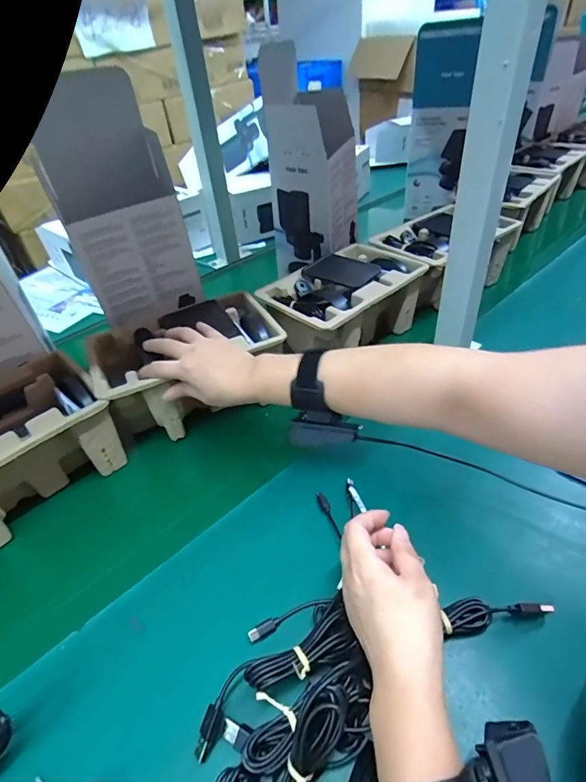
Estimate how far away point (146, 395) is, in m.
0.50
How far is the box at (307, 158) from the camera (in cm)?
72.3
